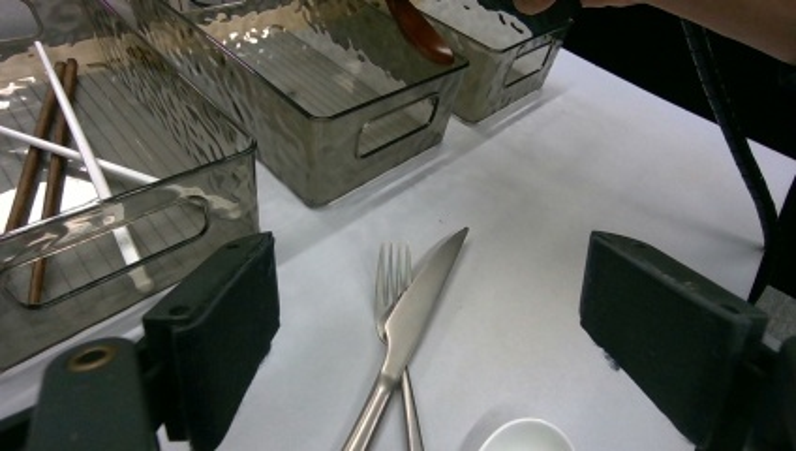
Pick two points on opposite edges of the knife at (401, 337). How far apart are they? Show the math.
Physical span ~ 1.9 cm
Opposite edges: (385, 329), (415, 344)
Span in pixels = sqrt((415 - 385)**2 + (344 - 329)**2) = 34 px
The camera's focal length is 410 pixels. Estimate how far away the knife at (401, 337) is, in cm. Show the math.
Distance from the camera = focal length * physical span / span in pixels = 410 * 1.9 / 34 = 22.9 cm
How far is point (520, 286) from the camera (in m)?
0.278
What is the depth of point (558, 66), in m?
0.528
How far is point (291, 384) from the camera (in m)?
0.209
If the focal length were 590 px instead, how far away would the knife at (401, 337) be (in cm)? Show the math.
Distance from the camera = focal length * physical span / span in pixels = 590 * 1.9 / 34 = 33.0 cm
